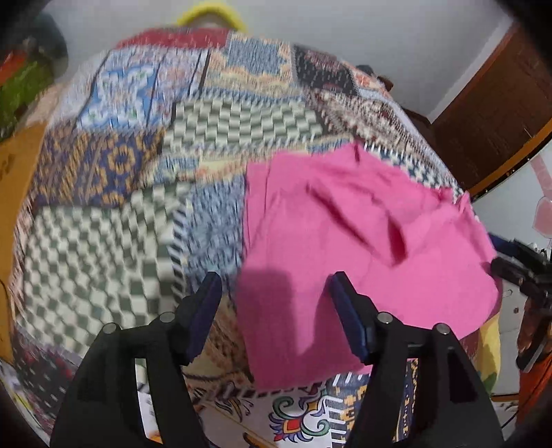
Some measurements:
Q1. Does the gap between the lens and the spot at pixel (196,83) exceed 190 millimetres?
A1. Yes

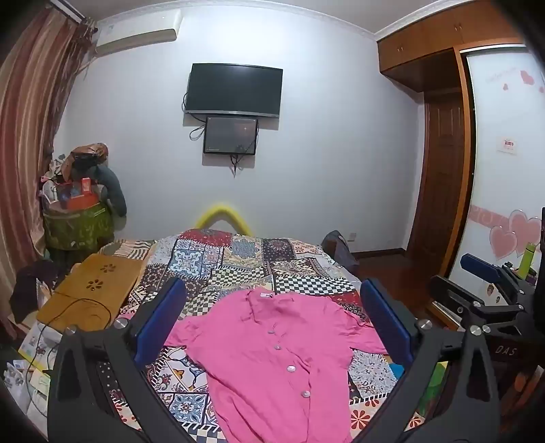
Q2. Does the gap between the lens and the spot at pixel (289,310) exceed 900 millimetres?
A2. No

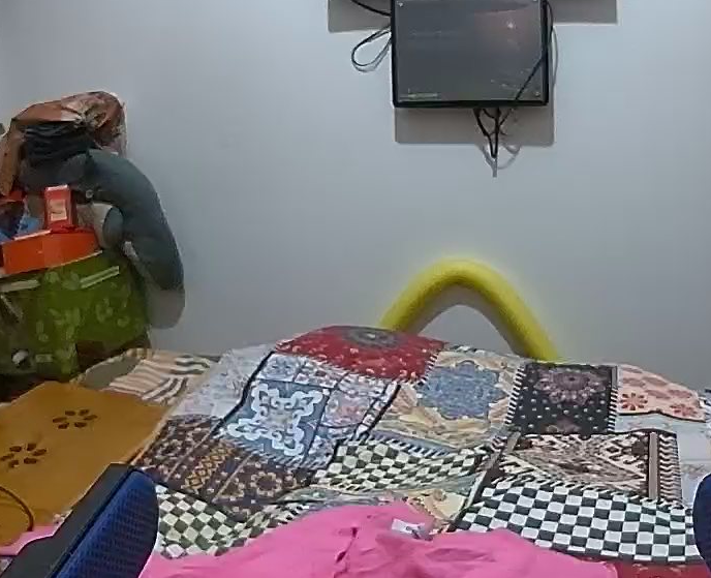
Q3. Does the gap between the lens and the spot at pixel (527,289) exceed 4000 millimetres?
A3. No

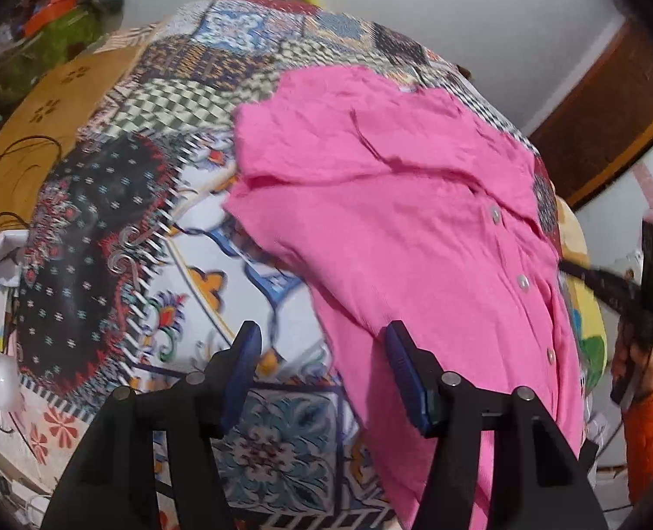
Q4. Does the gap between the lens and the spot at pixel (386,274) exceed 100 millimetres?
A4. Yes

